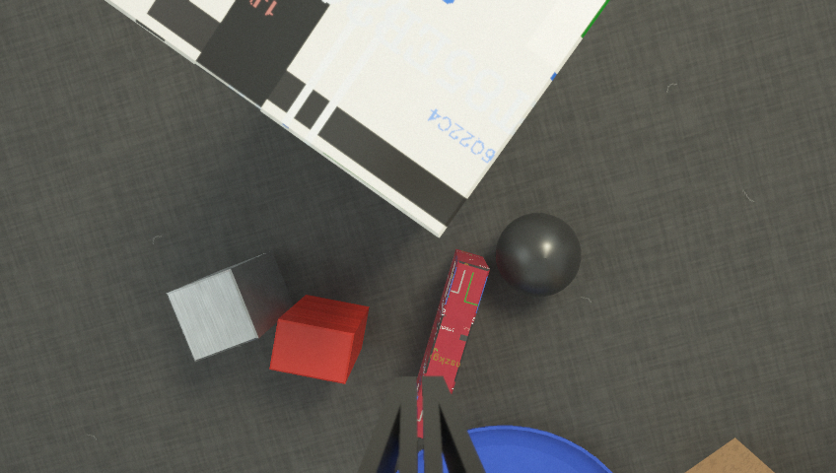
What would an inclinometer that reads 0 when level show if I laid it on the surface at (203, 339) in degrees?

0

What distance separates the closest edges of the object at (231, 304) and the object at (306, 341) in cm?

0.5

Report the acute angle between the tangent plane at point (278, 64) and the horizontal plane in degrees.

0

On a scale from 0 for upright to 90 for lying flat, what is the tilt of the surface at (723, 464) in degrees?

0

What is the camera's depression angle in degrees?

84

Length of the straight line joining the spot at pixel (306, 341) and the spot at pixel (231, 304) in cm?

3.5

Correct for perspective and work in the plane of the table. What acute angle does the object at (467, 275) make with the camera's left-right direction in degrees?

74

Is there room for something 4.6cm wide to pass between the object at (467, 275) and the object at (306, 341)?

no

